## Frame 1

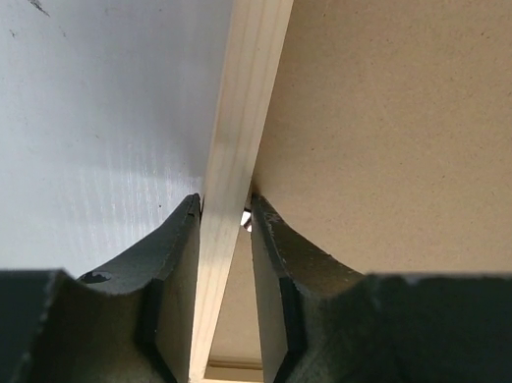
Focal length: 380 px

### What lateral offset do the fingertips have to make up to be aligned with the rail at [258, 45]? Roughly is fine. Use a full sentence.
The lateral offset of the rail at [258, 45] from the gripper fingertips is 0.01m to the right.

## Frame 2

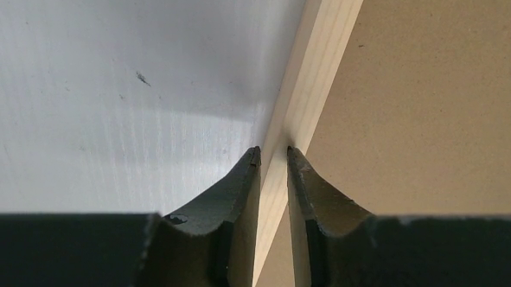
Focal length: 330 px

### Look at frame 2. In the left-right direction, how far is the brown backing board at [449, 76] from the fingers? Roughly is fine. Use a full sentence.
The lateral shift required before the jaws line up with the brown backing board at [449, 76] is 0.09m to the right.

